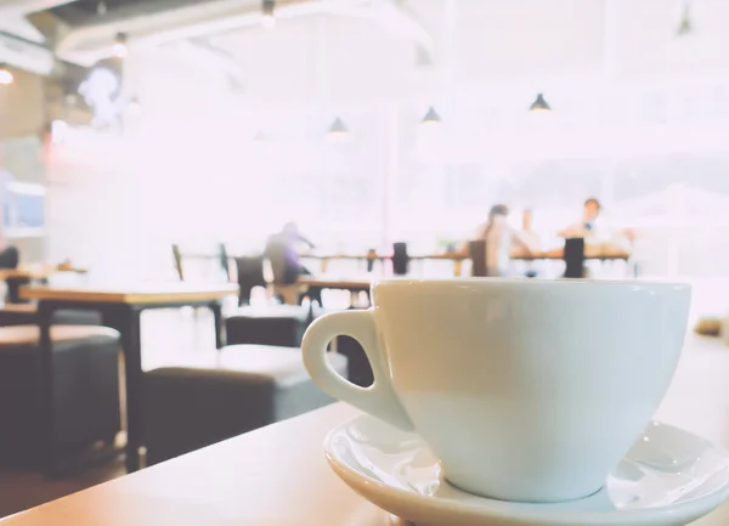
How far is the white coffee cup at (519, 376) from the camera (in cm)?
32.2
